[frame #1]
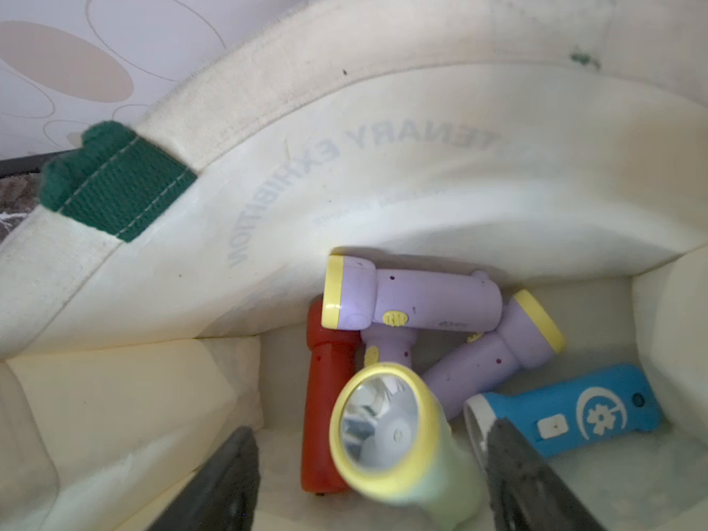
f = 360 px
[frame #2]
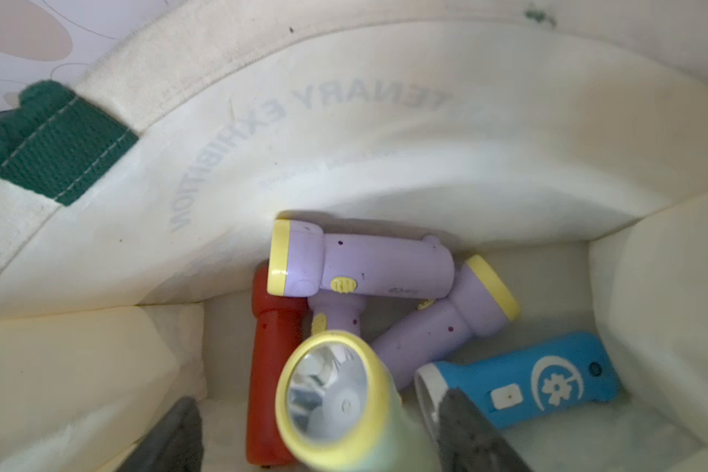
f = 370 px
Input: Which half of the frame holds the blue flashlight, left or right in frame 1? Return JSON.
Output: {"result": "right"}
